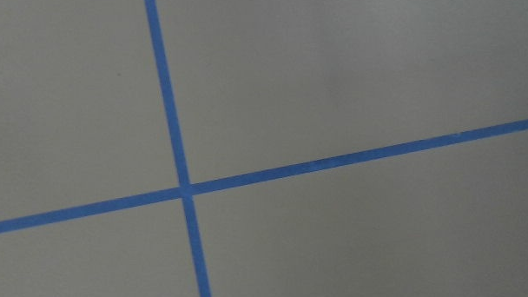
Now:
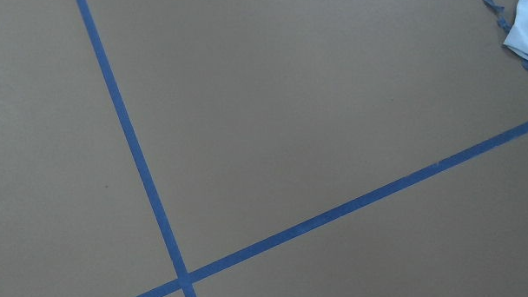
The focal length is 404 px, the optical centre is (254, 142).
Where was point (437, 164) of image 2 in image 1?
[459, 134]
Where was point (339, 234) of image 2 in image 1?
[350, 179]
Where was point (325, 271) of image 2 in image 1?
[327, 211]
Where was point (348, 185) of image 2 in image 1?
[370, 134]
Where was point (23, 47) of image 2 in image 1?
out of view
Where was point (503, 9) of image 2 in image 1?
out of view
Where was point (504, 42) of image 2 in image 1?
out of view
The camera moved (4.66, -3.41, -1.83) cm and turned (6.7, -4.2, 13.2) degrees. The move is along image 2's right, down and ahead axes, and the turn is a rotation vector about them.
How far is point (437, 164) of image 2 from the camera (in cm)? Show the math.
Match in image 1: (459, 134)
Lens distortion: small
With the camera's turn undone = (459, 134) rotated by (-6.7, 4.2, -13.2) degrees = (495, 130)
Shift in x = 495 - 437 = 58 px
Pixels from centre = 495 - 254 = 241 px
Depth = (focal length * move right - pixels from centre * move ahead) / shift = (404 * 4.66 - 241 * (-1.83)) / 58 = (1882.64 - (-441.03)) / 58 = 2323.67 / 58 = 40.1 cm
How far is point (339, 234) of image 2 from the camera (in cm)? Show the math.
Match in image 1: (350, 179)
Lens distortion: small
With the camera's turn undone = (350, 179) rotated by (-6.7, 4.2, -13.2) degrees = (395, 201)
Shift in x = 395 - 339 = 56 px
Pixels from centre = 395 - 254 = 141 px
Depth = (focal length * move right - pixels from centre * move ahead) / shift = (404 * 4.66 - 141 * (-1.83)) / 56 = (1882.64 - (-258.03)) / 56 = 2140.67 / 56 = 38.2 cm
